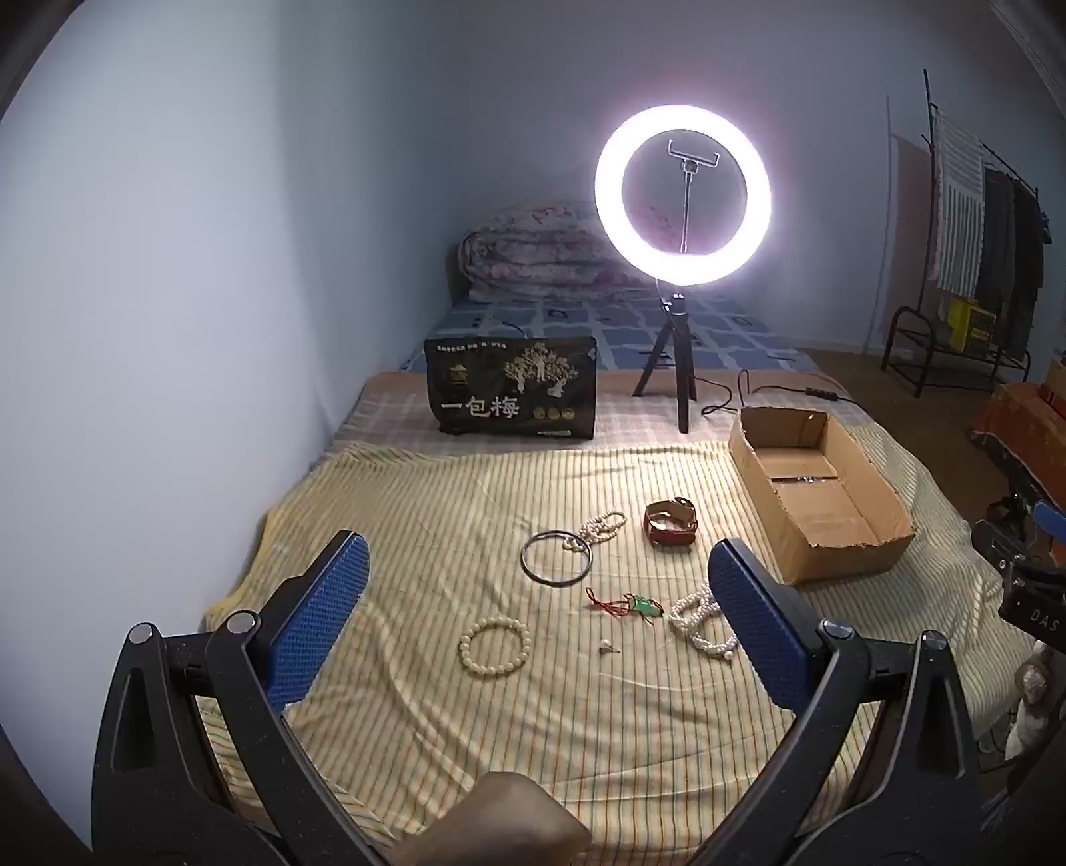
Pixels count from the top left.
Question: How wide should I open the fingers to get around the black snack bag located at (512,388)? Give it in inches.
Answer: Somewhere near 5.4 inches.

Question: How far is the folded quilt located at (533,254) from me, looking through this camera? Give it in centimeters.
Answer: It's roughly 124.1 centimeters from the lens.

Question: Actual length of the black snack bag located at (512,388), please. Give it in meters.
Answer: Around 0.238 meters, longest side.

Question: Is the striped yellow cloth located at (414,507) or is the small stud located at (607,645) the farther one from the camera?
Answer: That's the striped yellow cloth.

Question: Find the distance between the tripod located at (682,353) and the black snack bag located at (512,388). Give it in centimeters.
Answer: I'd say 26.0 centimeters.

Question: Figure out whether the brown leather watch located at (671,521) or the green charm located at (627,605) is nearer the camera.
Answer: I'd say the green charm.

